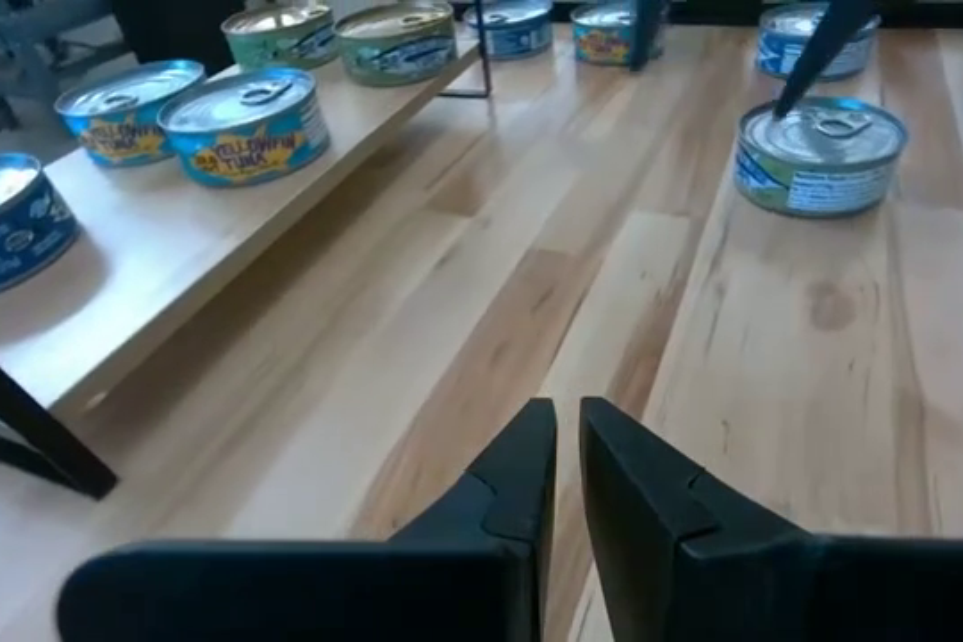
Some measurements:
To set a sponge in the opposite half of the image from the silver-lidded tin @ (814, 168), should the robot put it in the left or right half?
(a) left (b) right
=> (a)
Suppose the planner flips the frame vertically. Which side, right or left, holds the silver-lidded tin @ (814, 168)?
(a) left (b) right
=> (b)
